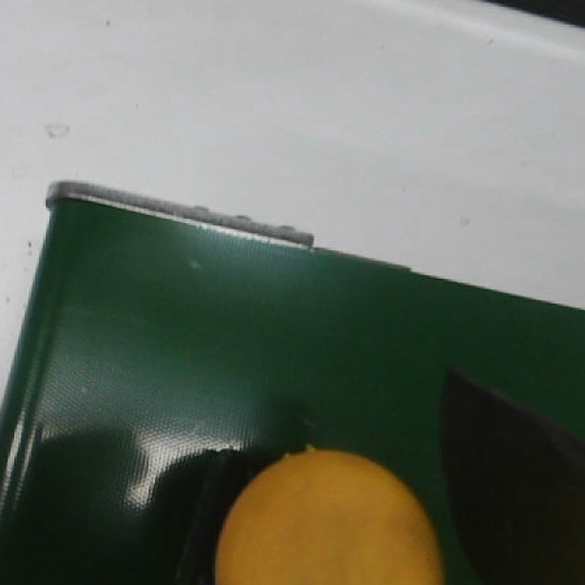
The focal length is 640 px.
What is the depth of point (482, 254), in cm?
28.2
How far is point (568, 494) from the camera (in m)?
0.075
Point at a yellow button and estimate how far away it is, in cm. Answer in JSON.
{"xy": [330, 542], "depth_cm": 10.6}
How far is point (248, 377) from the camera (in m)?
0.182
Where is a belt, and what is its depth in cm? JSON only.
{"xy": [186, 338], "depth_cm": 18.1}
